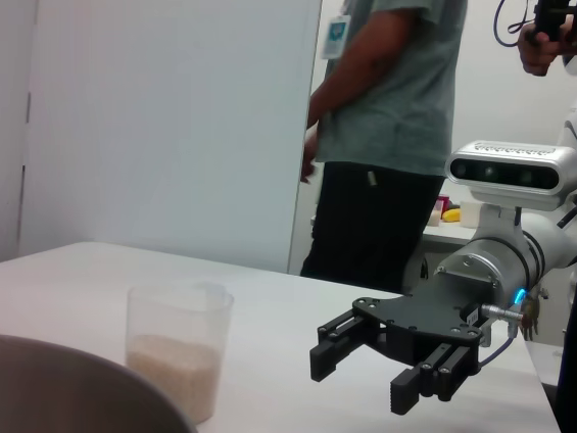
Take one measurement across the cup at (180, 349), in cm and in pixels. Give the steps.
Physical size ≈ 6.0 cm
Edges: (125, 340), (223, 357)
Size in the image = sqrt((223 - 125)^2 + (357 - 340)^2) = 99 px
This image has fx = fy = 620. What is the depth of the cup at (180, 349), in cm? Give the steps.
Distance = focal length * physical size / size in the image = 620 * 6.0 / 99 = 37.6 cm
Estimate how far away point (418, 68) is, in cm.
99.3
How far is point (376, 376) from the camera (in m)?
0.506
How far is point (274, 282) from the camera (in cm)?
75.9
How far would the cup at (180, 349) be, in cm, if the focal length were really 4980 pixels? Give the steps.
Distance = focal length * physical size / size in the image = 4980 * 6.0 / 99 = 301.8 cm
